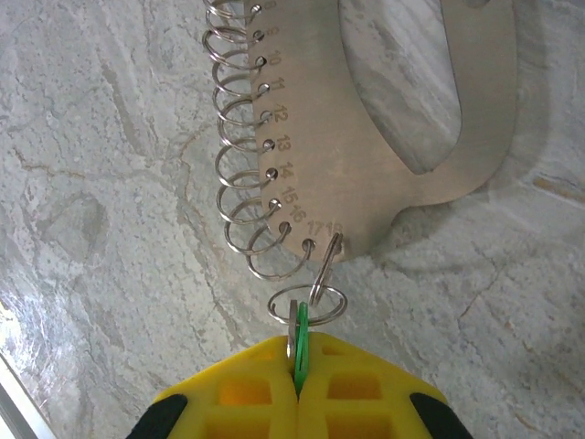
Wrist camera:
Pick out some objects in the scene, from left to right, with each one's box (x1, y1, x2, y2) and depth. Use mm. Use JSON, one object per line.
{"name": "silver metal key ring", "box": [202, 27, 263, 71], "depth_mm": 136}
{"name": "silver metal key ring", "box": [212, 49, 266, 99], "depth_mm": 132}
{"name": "silver metal key ring", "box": [213, 88, 272, 127], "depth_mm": 134}
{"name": "silver metal key ring", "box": [215, 145, 267, 190], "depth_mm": 132}
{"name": "silver metal key ring", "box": [216, 170, 281, 225], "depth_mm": 130}
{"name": "silver metal key ring", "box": [224, 222, 291, 257], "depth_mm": 128}
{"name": "metal key holder plate", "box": [244, 0, 516, 262], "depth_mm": 116}
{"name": "silver metal key ring", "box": [245, 223, 314, 282], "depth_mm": 128}
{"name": "silver metal key ring", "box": [267, 284, 348, 327], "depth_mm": 117}
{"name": "silver metal key ring", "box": [309, 232, 343, 305], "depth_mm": 112}

